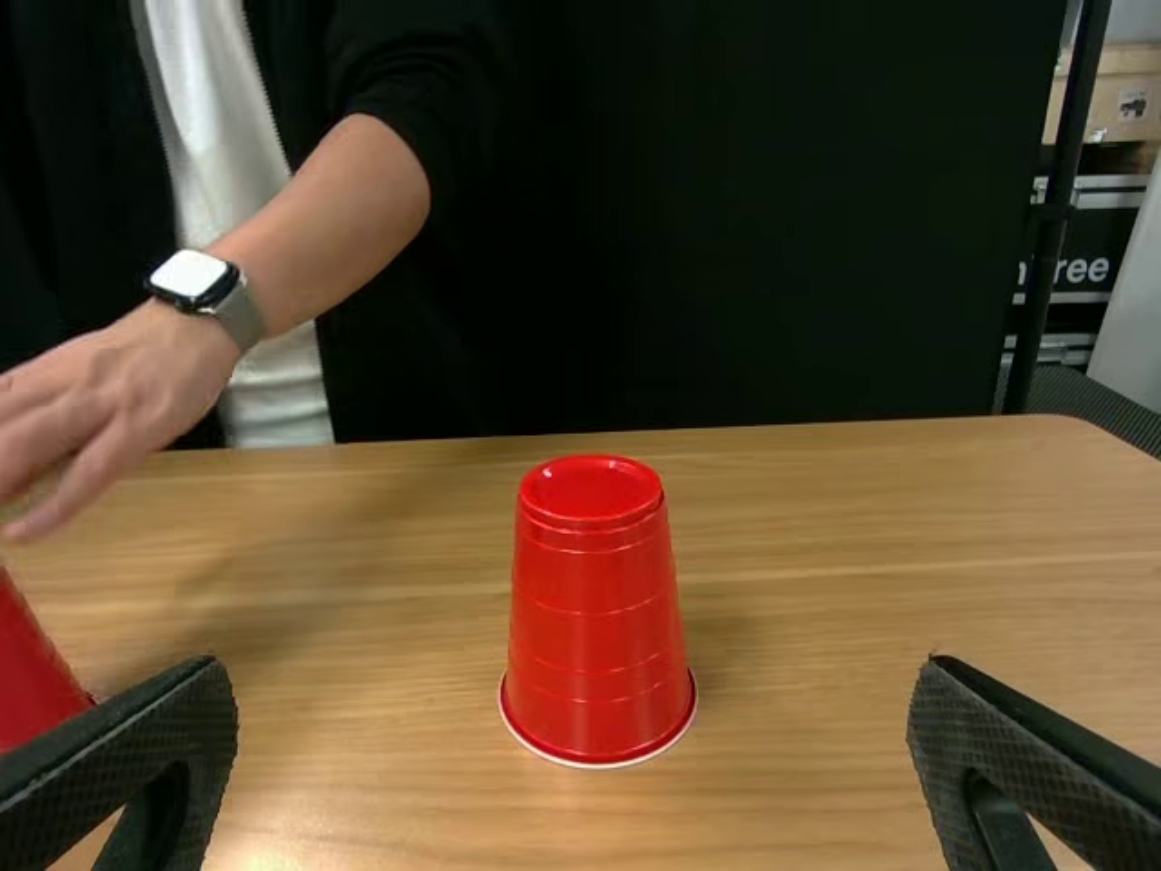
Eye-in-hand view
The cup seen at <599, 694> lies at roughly 29.9 centimetres from the camera.
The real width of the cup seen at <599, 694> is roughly 7.4 centimetres.
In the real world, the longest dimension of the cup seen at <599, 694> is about 13.6 centimetres.
